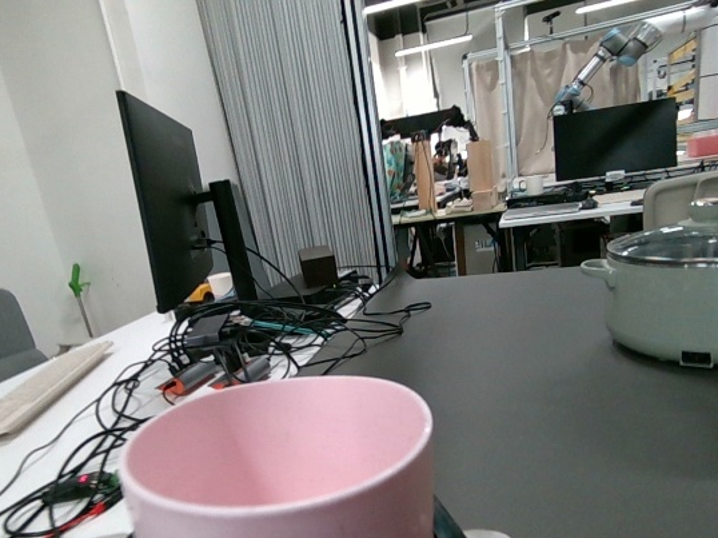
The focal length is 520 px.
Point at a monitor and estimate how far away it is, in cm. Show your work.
Pixel: (627, 139)
Edges: (555, 148), (675, 132)
Span in pixels = √((675 - 555)² + (148 - 132)²) = 121 px
Actual span ≈ 55.8 cm
Depth = focal length · actual span / span in pixels = 520 · 55.8 / 121 = 239.8 cm
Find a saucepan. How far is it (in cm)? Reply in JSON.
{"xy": [685, 281], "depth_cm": 60.7}
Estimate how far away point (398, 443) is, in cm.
13.3
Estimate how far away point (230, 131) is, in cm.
268.1
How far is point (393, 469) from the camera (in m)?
0.097
